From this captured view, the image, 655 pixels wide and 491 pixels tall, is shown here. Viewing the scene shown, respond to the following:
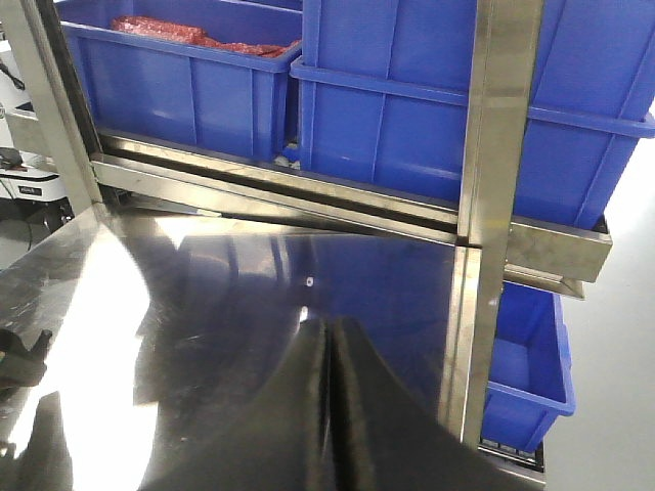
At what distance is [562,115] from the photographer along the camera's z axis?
62.6 centimetres

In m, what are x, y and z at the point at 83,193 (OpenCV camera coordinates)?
(-0.393, -0.058, 0.824)

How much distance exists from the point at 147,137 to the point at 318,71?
1.034ft

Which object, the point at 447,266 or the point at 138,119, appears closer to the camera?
the point at 447,266

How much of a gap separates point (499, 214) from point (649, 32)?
0.834ft

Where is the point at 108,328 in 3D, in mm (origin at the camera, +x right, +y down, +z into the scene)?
(-238, 108, 558)

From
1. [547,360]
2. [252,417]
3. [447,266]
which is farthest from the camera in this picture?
[547,360]

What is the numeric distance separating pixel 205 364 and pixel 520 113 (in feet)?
1.39

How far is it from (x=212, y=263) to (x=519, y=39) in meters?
0.44

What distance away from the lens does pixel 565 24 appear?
0.58 meters

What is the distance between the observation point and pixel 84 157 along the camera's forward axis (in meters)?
0.79

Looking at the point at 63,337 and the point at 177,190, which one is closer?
the point at 63,337

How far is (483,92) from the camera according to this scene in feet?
1.82

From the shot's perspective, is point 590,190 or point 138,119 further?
point 138,119

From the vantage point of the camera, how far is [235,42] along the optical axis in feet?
3.38

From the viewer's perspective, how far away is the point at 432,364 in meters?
0.49

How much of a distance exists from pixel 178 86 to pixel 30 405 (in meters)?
0.49

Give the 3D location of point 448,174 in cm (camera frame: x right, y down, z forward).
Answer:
(17.4, -8.0, 72.5)

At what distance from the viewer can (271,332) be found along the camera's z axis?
1.779 ft

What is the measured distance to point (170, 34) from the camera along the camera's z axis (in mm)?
998

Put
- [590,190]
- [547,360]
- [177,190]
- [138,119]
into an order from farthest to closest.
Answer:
[547,360]
[138,119]
[177,190]
[590,190]

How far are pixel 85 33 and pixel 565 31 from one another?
66.3 cm

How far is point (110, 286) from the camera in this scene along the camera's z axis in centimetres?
62.5
